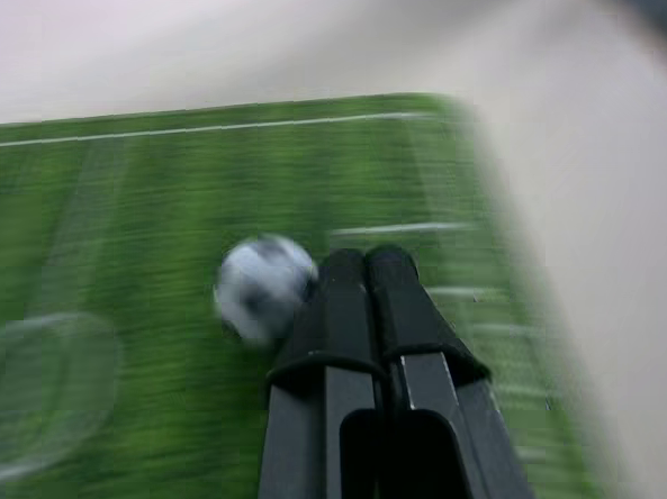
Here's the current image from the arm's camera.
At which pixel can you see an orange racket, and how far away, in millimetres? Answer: I can't answer that: there isn't an orange racket in the photo.
Calculate the distance from the spot at (478, 382) to the spot at (362, 98). Give it in millimetres. A rough figure will do. Answer: ~127 millimeters
